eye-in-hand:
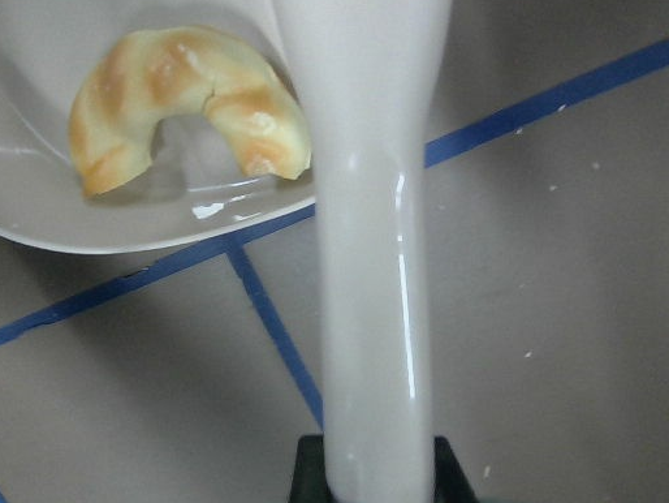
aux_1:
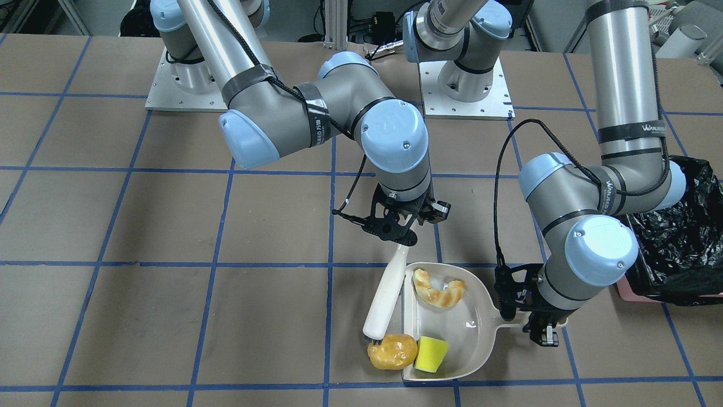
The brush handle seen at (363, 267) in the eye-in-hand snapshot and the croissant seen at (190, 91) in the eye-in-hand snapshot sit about 0.153 meters from each other.
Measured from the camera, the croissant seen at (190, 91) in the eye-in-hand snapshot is 0.243 meters away.
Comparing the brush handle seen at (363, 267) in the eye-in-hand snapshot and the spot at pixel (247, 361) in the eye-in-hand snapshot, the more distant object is the spot at pixel (247, 361) in the eye-in-hand snapshot.
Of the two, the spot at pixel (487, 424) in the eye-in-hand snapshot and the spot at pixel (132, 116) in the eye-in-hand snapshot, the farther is the spot at pixel (487, 424) in the eye-in-hand snapshot.
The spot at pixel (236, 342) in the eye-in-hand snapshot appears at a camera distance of 0.314 meters.
